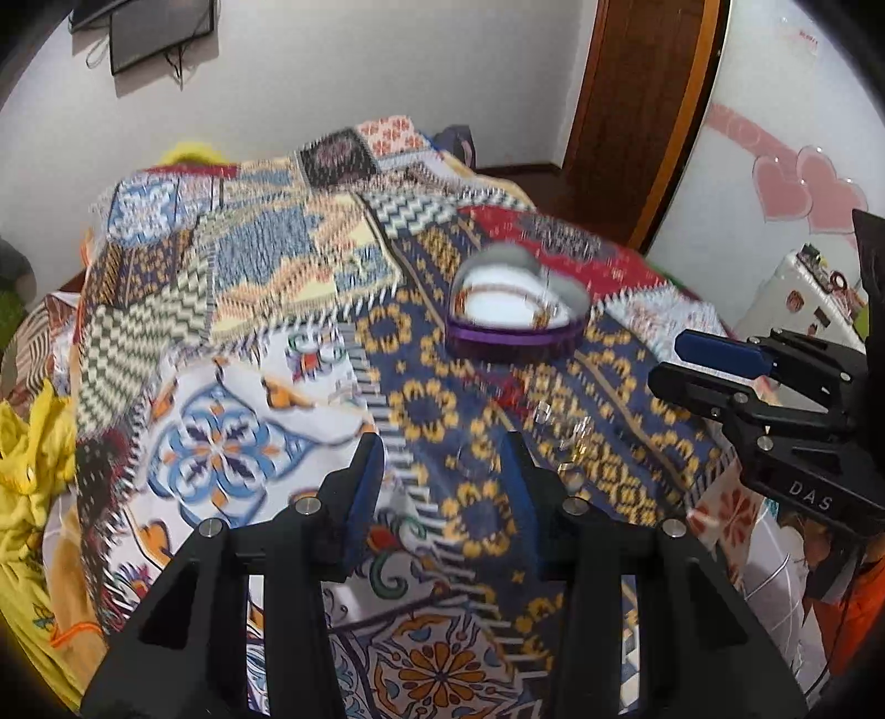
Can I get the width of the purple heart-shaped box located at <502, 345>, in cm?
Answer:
Best guess: 9.4 centimetres.
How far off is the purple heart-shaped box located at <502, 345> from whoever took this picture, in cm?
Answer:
Approximately 20.6 centimetres.
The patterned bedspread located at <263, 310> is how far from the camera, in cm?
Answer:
Estimated at 24.3 centimetres.
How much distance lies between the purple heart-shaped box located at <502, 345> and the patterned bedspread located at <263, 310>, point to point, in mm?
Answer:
187 millimetres
